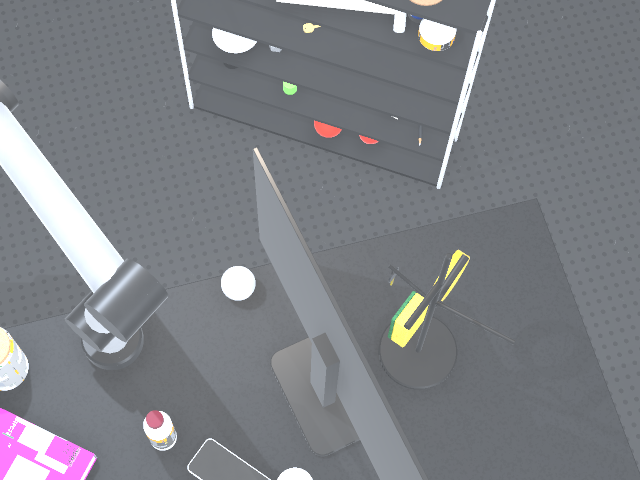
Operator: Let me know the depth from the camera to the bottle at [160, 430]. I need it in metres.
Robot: 2.02 m.
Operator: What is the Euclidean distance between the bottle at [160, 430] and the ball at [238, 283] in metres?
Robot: 0.33 m.
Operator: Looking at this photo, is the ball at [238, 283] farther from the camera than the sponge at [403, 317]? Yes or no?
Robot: Yes.
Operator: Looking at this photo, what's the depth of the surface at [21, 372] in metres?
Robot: 2.14 m.
